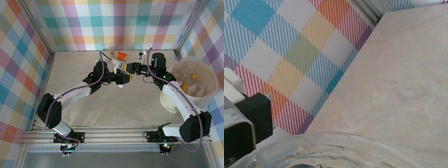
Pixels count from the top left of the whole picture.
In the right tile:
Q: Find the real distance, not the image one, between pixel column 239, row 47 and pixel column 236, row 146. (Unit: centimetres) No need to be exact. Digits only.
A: 66
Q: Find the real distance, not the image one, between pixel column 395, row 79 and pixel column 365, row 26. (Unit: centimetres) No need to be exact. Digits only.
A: 33
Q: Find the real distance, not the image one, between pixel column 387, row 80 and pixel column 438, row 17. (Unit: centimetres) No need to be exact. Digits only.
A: 19
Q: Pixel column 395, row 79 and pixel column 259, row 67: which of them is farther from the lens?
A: pixel column 259, row 67
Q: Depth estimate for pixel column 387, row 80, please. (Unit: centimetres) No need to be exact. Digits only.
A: 64
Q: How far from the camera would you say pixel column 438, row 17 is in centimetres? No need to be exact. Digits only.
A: 65
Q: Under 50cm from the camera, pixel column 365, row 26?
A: no
